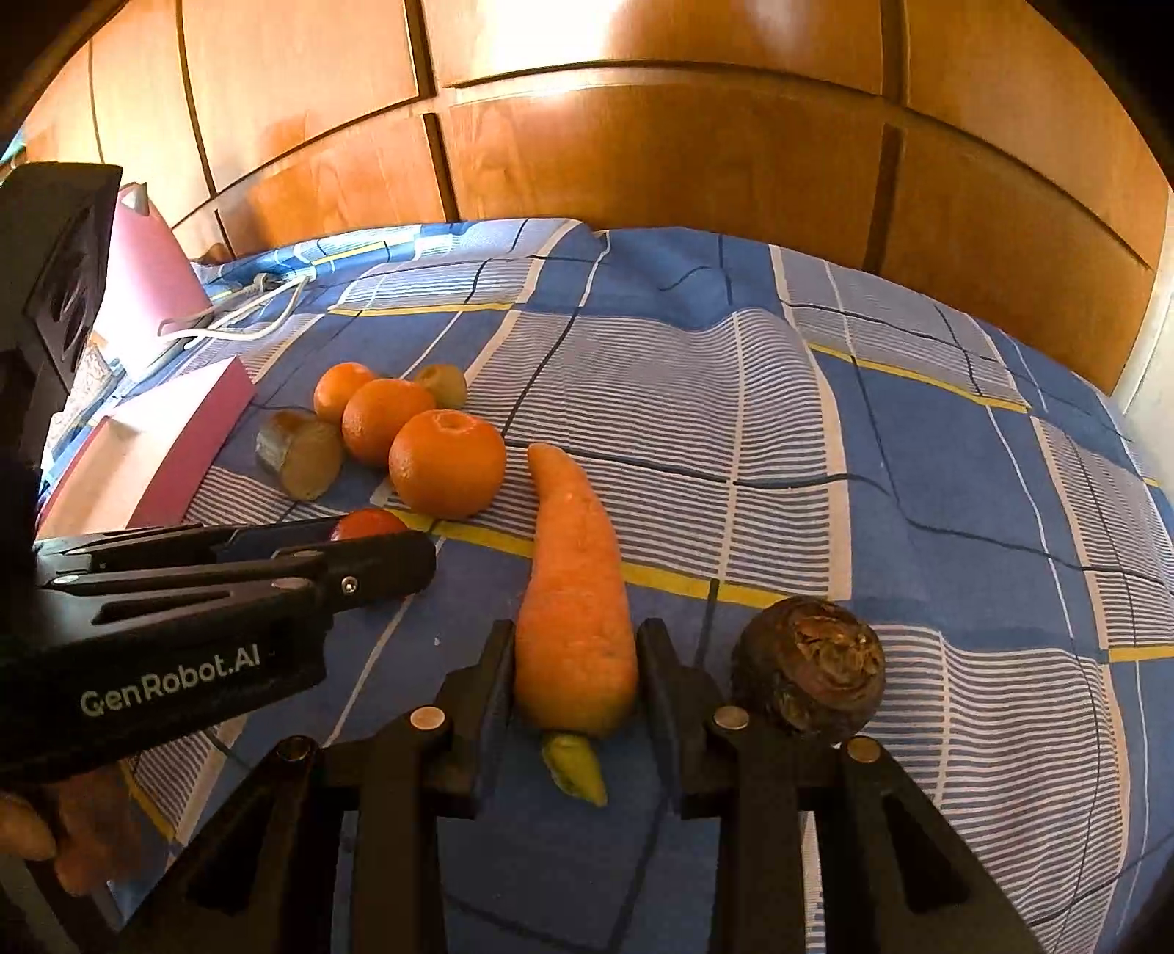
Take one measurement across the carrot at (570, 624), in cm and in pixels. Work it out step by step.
Physical size ≈ 2.8 cm
Edges: (517, 623), (631, 626)
Size in pixels = √((631 - 517)² + (626 - 623)²) = 114 px
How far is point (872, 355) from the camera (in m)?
0.203
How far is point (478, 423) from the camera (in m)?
0.150
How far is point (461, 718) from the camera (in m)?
0.080
